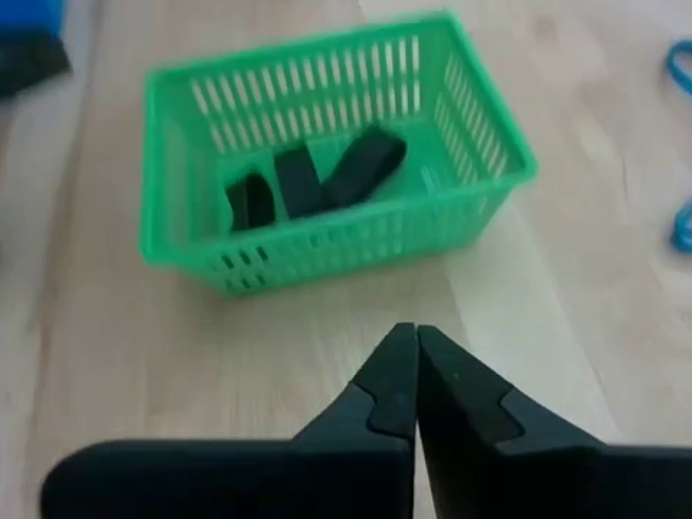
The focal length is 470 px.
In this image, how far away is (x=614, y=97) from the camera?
0.261 meters

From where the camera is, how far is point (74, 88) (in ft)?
1.047

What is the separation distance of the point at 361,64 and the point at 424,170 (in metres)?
0.063

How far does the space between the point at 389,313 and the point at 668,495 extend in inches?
6.92

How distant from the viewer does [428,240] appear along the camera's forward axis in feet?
0.671

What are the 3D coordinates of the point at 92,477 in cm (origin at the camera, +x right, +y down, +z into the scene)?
(-1.9, 1.6, 3.6)

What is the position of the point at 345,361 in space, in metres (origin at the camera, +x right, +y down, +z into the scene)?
(0.000, 0.044, 0.201)

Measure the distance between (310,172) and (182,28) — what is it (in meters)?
0.193

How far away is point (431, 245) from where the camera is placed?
21.2 centimetres

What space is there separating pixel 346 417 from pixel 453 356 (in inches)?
1.15

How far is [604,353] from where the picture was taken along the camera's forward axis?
18.8 cm

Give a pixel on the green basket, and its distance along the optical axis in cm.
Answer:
(330, 159), 25.7 cm

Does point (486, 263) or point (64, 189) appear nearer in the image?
point (486, 263)

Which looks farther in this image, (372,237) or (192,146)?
(192,146)

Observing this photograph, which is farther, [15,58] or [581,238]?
[581,238]

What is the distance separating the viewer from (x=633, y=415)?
0.572ft

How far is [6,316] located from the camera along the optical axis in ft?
0.765

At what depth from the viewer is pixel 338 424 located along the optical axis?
0.061m
